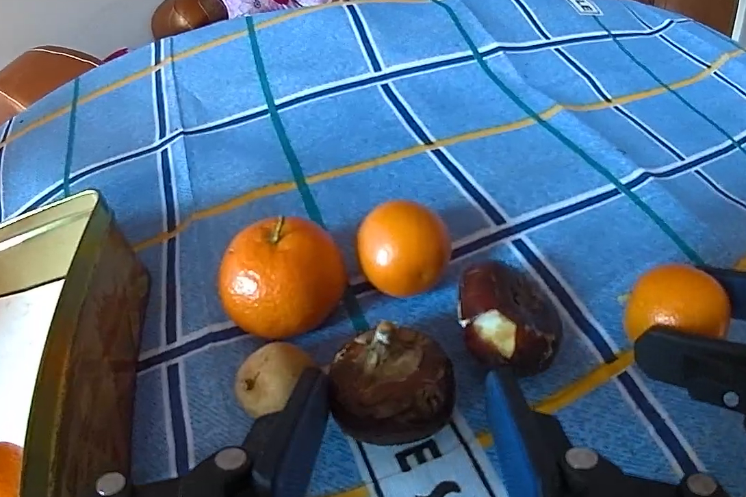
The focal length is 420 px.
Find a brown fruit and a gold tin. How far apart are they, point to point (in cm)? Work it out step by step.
Brown fruit: pixel (393, 393), depth: about 11.2 cm
Gold tin: pixel (81, 405), depth: about 9.9 cm
Offset across the image: about 10.1 cm
Depth offset = 11.2 - 9.9 = 1.3 cm
Straight-line distance = sqrt(offset across the image^2 + depth offset^2) = sqrt(10.1^2 + 1.3^2) = 10.2 cm
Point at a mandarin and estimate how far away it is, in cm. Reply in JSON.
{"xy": [283, 270], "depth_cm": 13.4}
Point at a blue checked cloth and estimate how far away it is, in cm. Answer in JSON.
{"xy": [583, 149], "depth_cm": 22.6}
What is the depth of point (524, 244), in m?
0.179
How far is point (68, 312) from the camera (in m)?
0.105
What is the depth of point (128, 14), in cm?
166.6
